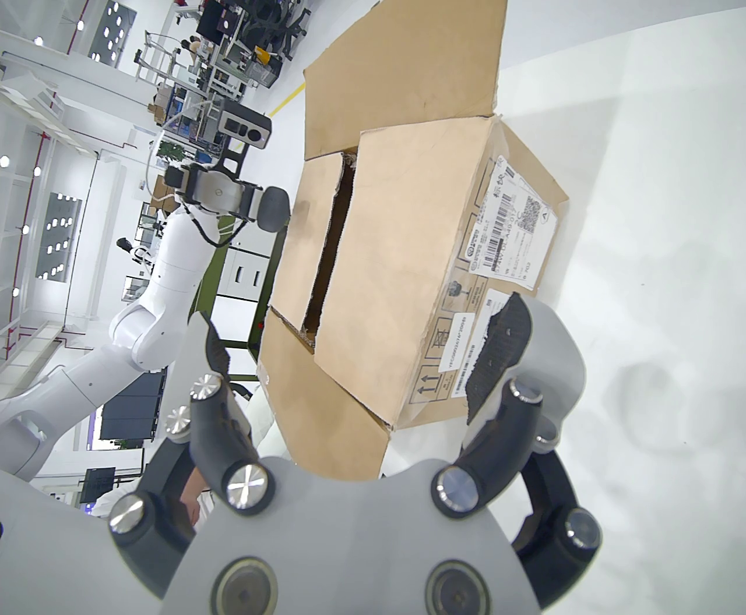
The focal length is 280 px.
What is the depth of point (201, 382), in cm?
7.9
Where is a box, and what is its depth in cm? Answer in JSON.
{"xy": [426, 212], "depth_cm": 20.6}
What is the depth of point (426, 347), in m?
0.197
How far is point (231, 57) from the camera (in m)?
3.723
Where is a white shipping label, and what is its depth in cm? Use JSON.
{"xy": [514, 229], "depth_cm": 21.9}
